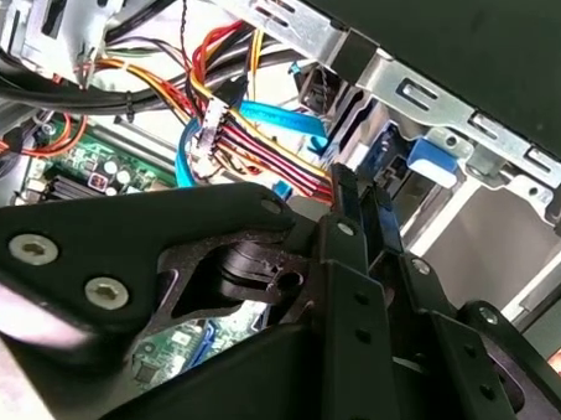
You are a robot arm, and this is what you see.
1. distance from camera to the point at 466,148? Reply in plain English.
The point at 466,148 is at a depth of 15.8 centimeters.
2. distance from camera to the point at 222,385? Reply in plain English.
The point at 222,385 is at a depth of 7.1 centimeters.
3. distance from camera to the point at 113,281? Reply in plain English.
The point at 113,281 is at a depth of 7.4 centimeters.
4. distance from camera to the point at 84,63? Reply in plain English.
The point at 84,63 is at a depth of 25.5 centimeters.
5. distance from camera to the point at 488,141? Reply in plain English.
The point at 488,141 is at a depth of 14.6 centimeters.
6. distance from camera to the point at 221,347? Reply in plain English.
The point at 221,347 is at a depth of 40.2 centimeters.
